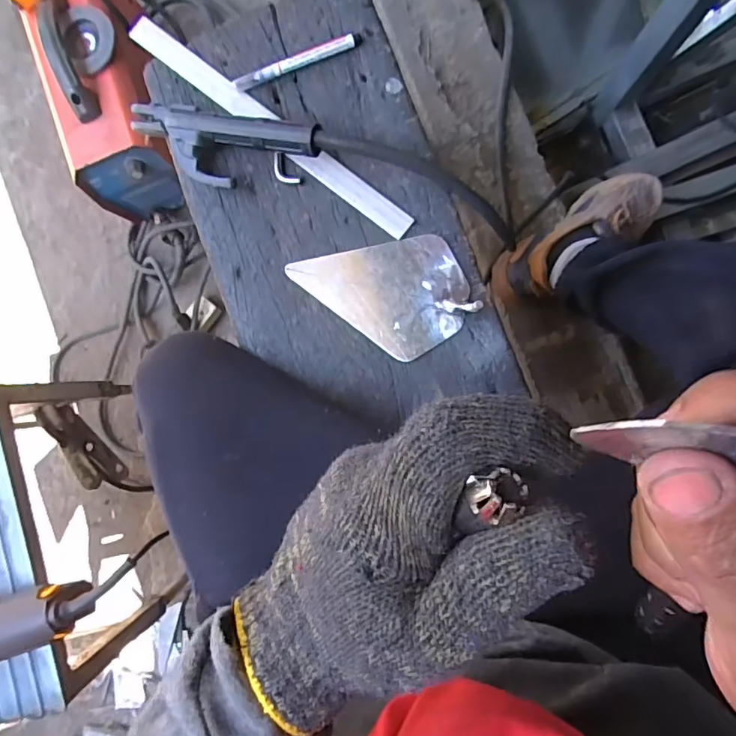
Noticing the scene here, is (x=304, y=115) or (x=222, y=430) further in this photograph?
(x=304, y=115)

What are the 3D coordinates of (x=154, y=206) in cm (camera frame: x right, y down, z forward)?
(-36.5, -27.7, 88.7)

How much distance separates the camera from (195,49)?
0.53 m

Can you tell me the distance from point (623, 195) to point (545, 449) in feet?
2.28

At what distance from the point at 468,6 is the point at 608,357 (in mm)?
579

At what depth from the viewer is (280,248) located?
20.54 inches

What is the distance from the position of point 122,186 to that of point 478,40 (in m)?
0.59

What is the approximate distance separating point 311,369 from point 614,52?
3.592ft

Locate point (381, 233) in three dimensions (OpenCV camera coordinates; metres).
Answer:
(0.014, -0.131, 0.505)

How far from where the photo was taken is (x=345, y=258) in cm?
50.6

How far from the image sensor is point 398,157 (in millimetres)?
494

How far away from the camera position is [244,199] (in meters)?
0.53

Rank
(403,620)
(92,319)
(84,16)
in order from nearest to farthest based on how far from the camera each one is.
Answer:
(403,620) < (84,16) < (92,319)

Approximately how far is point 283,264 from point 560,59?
1.00 meters

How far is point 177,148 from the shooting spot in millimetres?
511

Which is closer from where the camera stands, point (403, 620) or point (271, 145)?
point (403, 620)

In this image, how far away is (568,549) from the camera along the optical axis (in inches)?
6.06

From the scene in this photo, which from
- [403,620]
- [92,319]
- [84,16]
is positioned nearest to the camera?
[403,620]

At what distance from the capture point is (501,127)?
0.79 metres

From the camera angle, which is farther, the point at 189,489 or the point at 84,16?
the point at 84,16

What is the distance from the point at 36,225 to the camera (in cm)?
98.6

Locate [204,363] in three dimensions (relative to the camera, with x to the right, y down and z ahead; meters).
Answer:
(-0.150, -0.004, 0.474)

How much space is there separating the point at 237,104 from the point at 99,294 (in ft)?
1.92
